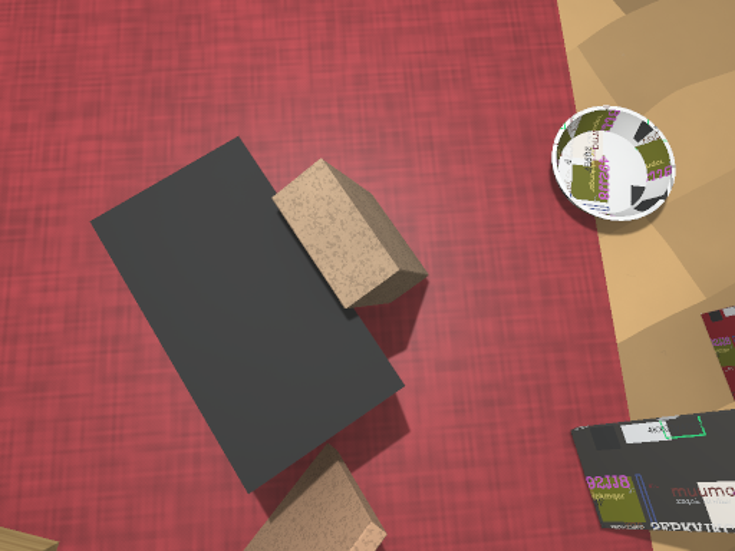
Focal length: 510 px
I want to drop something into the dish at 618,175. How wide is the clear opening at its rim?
0.067 m.
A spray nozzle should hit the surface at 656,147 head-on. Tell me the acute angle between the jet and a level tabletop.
27°.
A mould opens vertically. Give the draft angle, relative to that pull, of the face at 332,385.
90°.
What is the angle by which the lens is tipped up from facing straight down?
13°.
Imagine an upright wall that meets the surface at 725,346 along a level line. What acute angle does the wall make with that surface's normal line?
90°.
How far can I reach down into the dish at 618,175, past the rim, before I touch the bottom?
0.013 m.
